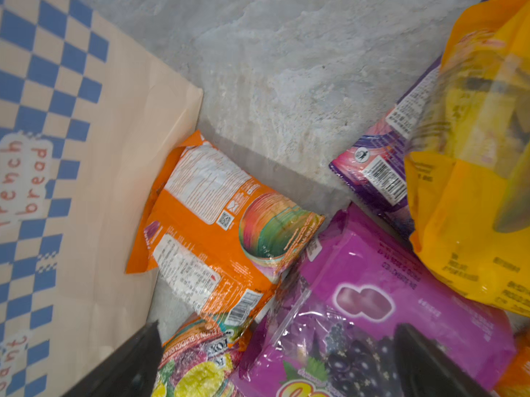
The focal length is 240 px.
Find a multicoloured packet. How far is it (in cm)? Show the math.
Pixel: (222, 231)
Opposite edges: (150, 193), (277, 280)
Span in pixels = sqrt((277 - 150)^2 + (280 - 193)^2) = 154 px
Actual span: about 13.4 cm
Distance = focal length * actual span / span in pixels = 240 * 13.4 / 154 = 20.9 cm
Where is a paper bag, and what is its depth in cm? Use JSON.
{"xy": [72, 112], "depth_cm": 13.5}
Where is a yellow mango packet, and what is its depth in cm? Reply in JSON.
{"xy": [524, 159], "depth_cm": 12.3}
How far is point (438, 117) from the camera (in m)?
0.135
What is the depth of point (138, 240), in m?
0.220
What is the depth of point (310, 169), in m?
0.228
